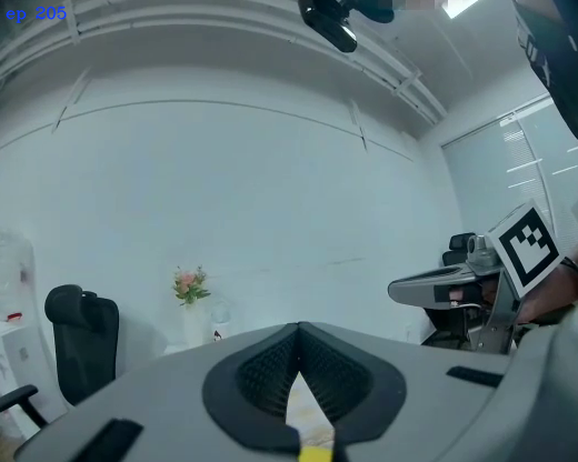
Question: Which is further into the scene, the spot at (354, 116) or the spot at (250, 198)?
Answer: the spot at (354, 116)

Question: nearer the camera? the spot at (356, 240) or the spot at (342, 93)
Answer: the spot at (356, 240)

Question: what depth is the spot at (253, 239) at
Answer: about 85.5 cm

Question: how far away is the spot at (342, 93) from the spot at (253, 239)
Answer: about 174.4 cm

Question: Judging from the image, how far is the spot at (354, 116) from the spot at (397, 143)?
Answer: about 67.0 cm

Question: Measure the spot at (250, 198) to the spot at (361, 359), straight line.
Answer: about 89.5 cm

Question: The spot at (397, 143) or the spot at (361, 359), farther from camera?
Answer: the spot at (397, 143)

